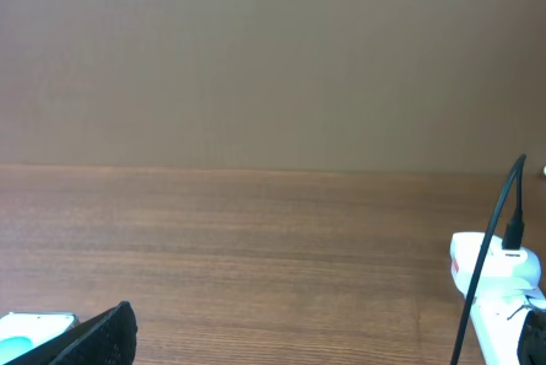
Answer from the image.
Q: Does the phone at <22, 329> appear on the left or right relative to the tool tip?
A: I'm going with left.
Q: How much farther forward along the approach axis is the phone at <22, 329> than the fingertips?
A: 17.3cm from the fingertips.
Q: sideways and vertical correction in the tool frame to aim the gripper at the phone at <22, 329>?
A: Go 25.5cm to the left and 17.6cm down.
